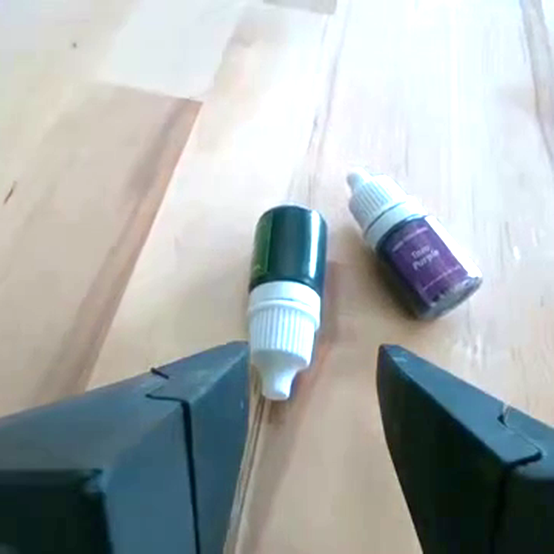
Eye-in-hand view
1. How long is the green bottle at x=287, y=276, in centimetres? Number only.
5.1
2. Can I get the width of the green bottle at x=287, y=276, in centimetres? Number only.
1.7
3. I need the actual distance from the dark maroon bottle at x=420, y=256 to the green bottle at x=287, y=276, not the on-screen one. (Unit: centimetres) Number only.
3.6
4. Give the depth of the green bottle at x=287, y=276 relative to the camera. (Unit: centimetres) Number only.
12.3
